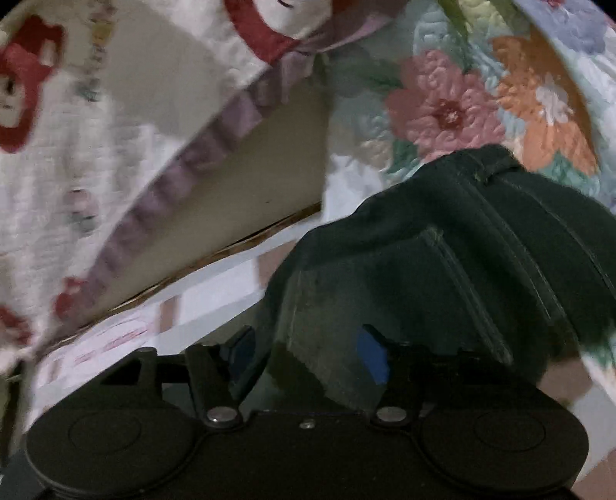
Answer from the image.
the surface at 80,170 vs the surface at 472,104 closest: The surface at 472,104.
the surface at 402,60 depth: 24 centimetres.
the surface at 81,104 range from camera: 25 centimetres.
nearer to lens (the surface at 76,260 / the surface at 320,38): The surface at 320,38.
